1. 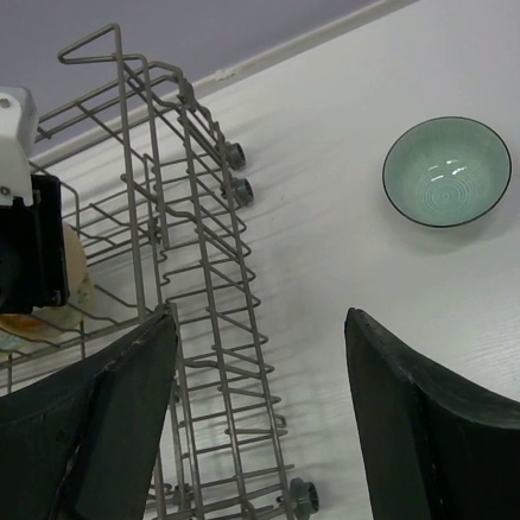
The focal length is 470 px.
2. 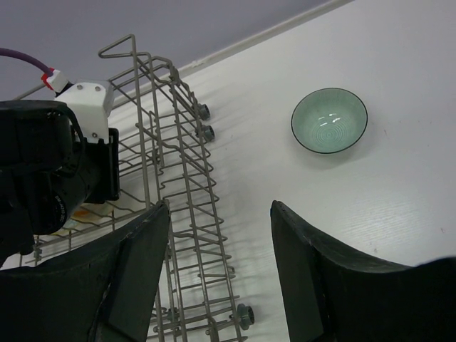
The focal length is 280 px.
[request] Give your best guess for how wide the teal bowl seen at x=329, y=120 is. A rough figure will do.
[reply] About 11cm.
